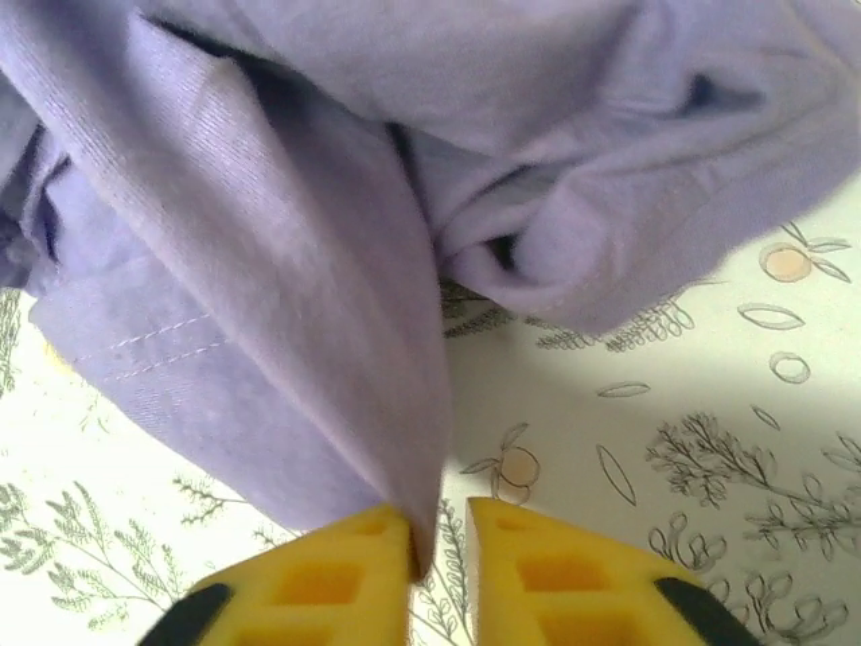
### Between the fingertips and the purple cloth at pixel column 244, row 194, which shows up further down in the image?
the fingertips

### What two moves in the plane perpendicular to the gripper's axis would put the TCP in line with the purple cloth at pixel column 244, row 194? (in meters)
0.030 to the left and 0.056 up

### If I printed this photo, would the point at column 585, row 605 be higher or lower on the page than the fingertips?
lower

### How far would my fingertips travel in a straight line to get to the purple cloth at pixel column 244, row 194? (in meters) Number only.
0.064

